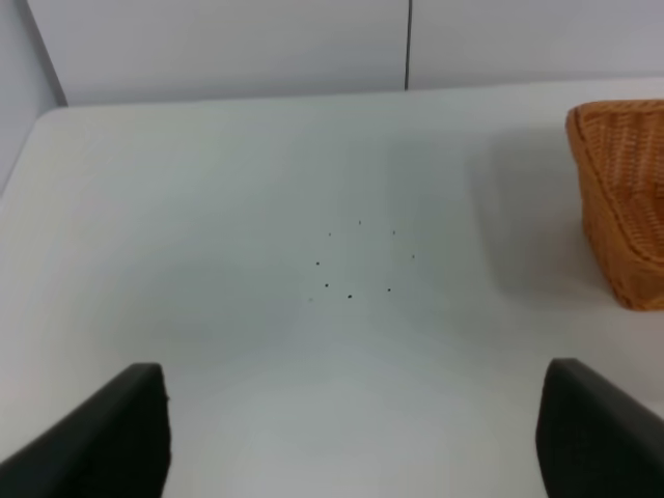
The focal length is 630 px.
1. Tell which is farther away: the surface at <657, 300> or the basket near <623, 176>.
the basket near <623, 176>
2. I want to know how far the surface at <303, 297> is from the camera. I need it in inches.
20.9 inches
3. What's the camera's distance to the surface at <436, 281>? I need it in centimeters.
53.2 centimeters
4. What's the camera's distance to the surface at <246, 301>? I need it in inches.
20.9 inches
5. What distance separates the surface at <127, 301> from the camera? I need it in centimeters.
54.1 centimeters
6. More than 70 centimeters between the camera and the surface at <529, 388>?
no
